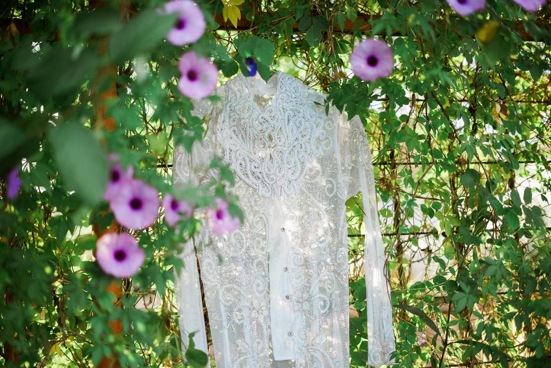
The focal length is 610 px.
Out of the beaded lace appliqué and the purple flower at (135,204), which one is the farther away? Answer in a sentence.
Comparing the beaded lace appliqué with the purple flower at (135,204), the object at greater depth is the beaded lace appliqué.
The purple flower at (135,204): how wide? Use m. Answer in a sentence.
The physical width of the purple flower at (135,204) comes out to 0.07 m.
Length of the straight line joining the wooden beam at (349,24) and the purple flower at (135,204)? Use m. Answer in a sentence.
The estimated distance from the purple flower at (135,204) to the wooden beam at (349,24) is 0.85 m.
Work out how far the row of buttons is from the camera's viewpoint. Use m. Answer in a sentence.
In this image, the depth of the row of buttons is roughly 1.34 m.
